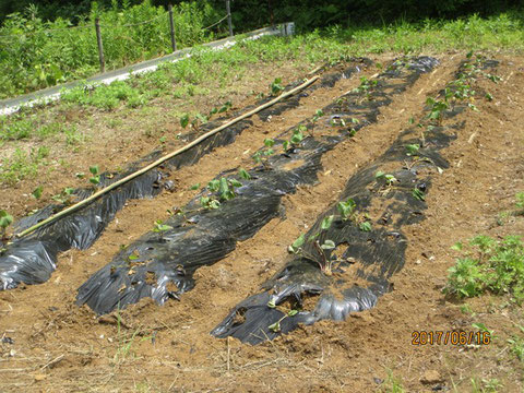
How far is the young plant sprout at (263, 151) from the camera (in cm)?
677.7
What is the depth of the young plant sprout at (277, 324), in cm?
380.5
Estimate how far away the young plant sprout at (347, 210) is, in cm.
478.7
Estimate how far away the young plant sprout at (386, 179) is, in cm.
544.5
